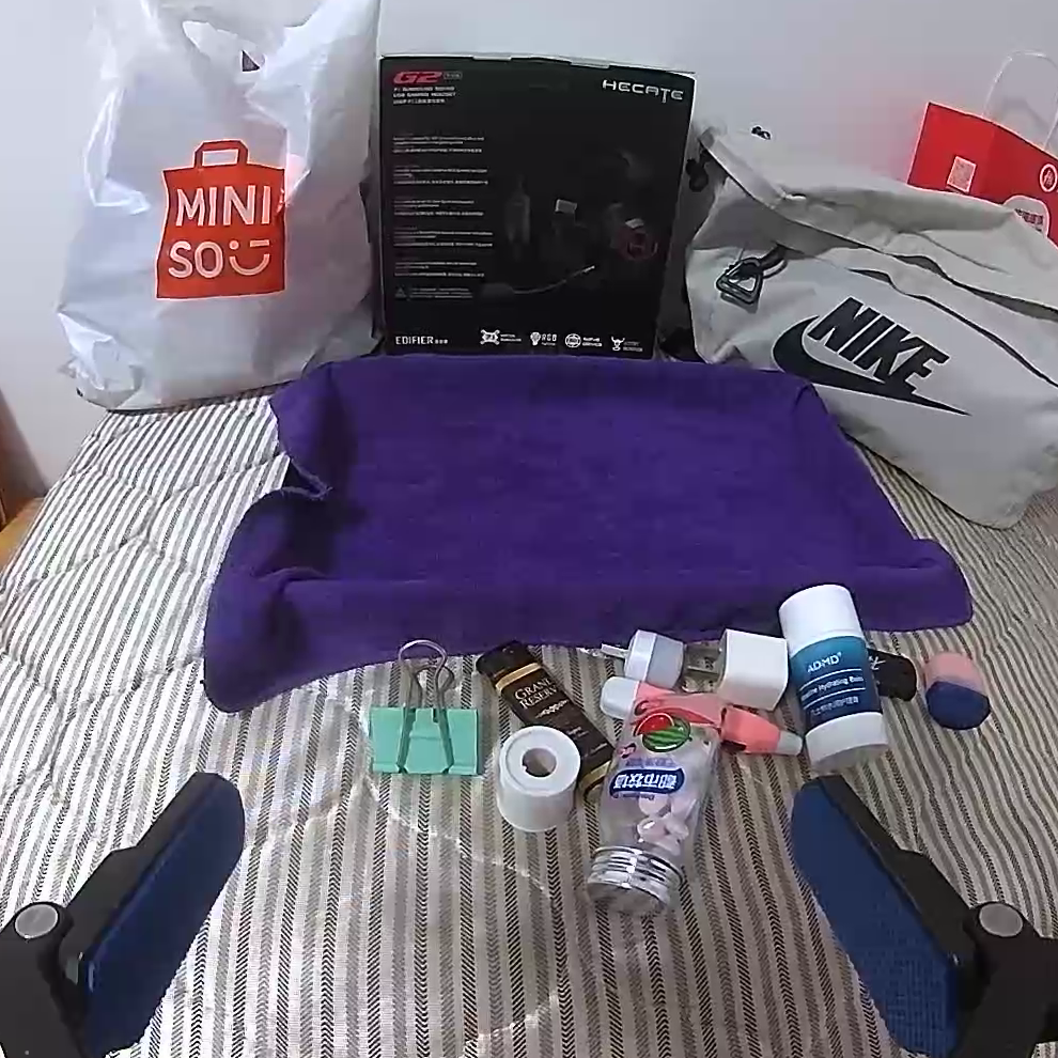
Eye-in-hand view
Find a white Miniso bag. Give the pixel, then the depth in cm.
[207, 201], 31 cm
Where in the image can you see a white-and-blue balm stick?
[835, 678]
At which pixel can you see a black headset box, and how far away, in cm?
[534, 207], 40 cm
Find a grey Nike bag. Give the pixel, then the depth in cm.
[924, 341], 35 cm
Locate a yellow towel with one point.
Not in view
